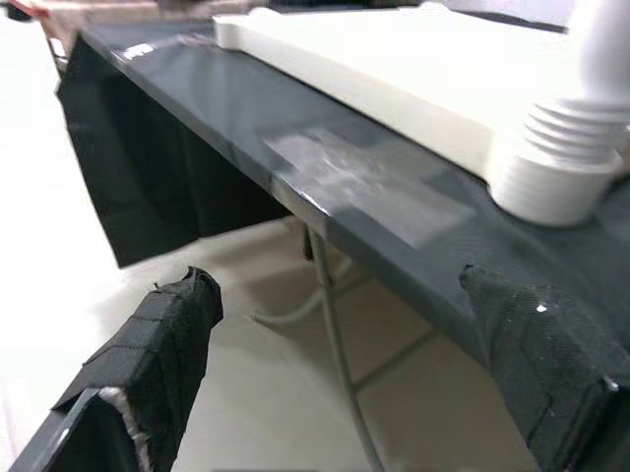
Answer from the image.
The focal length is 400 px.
Q: the camera and the spot at pixel column 158, row 335 less than 200 mm apart? Return a boolean.
A: true
Q: the camera and the spot at pixel column 428, row 192 less than 100 mm apart? Return a boolean.
A: false
Q: the camera and the spot at pixel column 577, row 20 less than 400 mm apart? Return a boolean.
A: true
Q: the camera and the spot at pixel column 430, row 187 less than 600 mm apart? Return a boolean.
A: true
Q: the camera and the spot at pixel column 354, row 101 less than 700 mm apart? Return a boolean.
A: true
